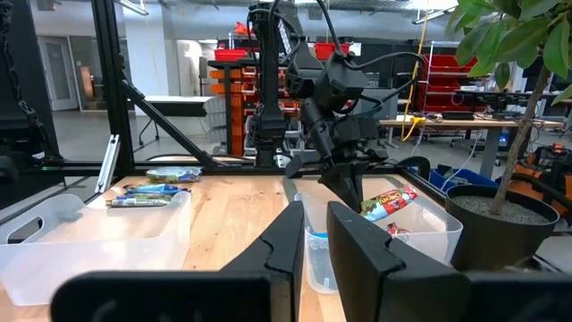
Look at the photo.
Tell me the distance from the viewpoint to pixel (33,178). about 67.2 centimetres
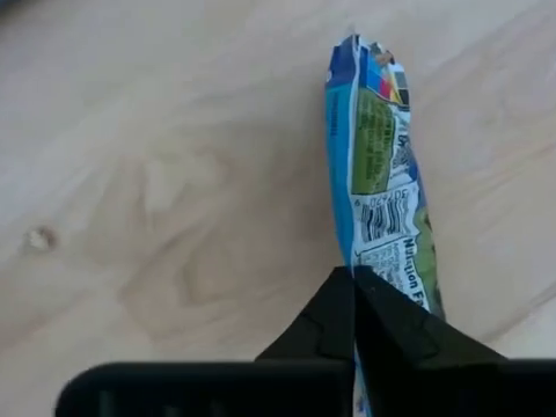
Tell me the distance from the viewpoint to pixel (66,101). about 12.4 centimetres
